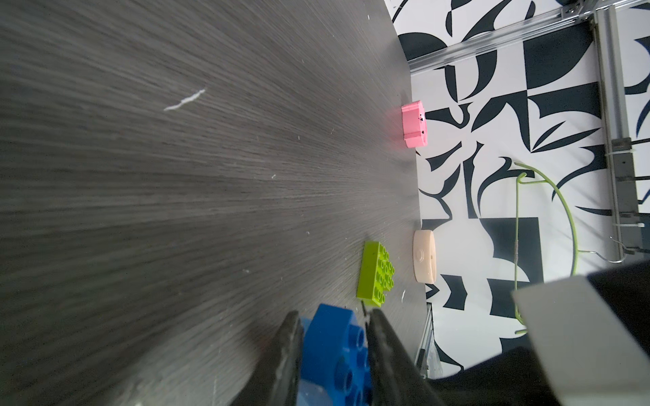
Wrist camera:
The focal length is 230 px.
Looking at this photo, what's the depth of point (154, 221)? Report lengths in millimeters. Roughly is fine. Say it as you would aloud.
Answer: Eighty-nine millimetres
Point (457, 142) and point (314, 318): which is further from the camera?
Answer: Point (457, 142)
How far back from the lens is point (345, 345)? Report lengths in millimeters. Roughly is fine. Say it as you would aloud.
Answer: Ninety-three millimetres
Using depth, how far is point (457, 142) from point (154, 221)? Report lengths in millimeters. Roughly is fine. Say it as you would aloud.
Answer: Seven hundred seventy-one millimetres
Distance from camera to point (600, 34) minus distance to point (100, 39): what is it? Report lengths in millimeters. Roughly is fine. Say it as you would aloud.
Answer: Four hundred sixty-two millimetres
